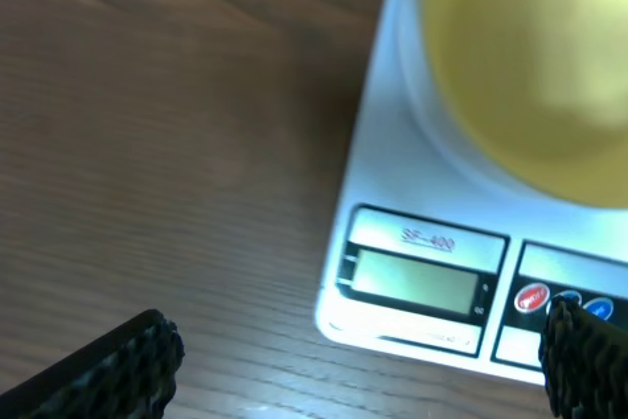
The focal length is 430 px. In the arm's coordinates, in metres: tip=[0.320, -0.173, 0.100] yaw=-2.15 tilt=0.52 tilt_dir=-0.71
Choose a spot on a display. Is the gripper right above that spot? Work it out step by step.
Display: pixel (397, 278)
Where the gripper would land: (342, 273)
Gap right in the image: about 0.024 m
Gap up in the image: about -0.001 m
Image right, in the arm's axes = (cos(yaw), sin(yaw)) = (cos(-2.15), sin(-2.15)) = (-0.547, -0.837)
Image up, in the arm's axes = (-sin(yaw), cos(yaw)) = (0.837, -0.547)
Move = gap right * image right + gap up * image up = 0.024 * (-0.547, -0.837) + (-0.001) * (0.837, -0.547) = (-0.014, -0.020) m
Target = tip + move = (0.320, -0.173) + (-0.014, -0.020) = (0.306, -0.193) m
Distance to move = sqrt((-0.014)^2 + (-0.020)^2) = 0.024 m
Lined up (within 0.02 m)? 0.024 >= 0.02, so no
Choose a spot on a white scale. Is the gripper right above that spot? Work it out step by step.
White scale: pixel (458, 249)
Where the gripper would land: (342, 273)
Gap right in the image: about 0.049 m
Gap up in the image: about 0.011 m
Image right, in the arm's axes = (cos(yaw), sin(yaw)) = (cos(-2.15), sin(-2.15)) = (-0.547, -0.837)
Image up, in the arm's axes = (-sin(yaw), cos(yaw)) = (0.837, -0.547)
Move = gap right * image right + gap up * image up = 0.049 * (-0.547, -0.837) + 0.011 * (0.837, -0.547) = (-0.018, -0.047) m
Target = tip + move = (0.320, -0.173) + (-0.018, -0.047) = (0.302, -0.220) m
Distance to move = sqrt((-0.018)^2 + (-0.047)^2) = 0.050 m
Lined up (within 0.02 m)? 0.050 >= 0.02, so no
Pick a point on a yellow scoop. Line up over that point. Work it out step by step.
Yellow scoop: pixel (602, 42)
Where the gripper would land: (342, 273)
Gap right in the image: about 0.100 m
Gap up in the image: about 0.094 m
Image right, in the arm's axes = (cos(yaw), sin(yaw)) = (cos(-2.15), sin(-2.15)) = (-0.547, -0.837)
Image up, in the arm's axes = (-sin(yaw), cos(yaw)) = (0.837, -0.547)
Move = gap right * image right + gap up * image up = 0.100 * (-0.547, -0.837) + 0.094 * (0.837, -0.547) = (0.024, -0.135) m
Target = tip + move = (0.320, -0.173) + (0.024, -0.135) = (0.344, -0.308) m
Distance to move = sqrt(0.024^2 + (-0.135)^2) = 0.137 m
Lined up before the move (within 0.02 m)? 0.137 >= 0.02, so no
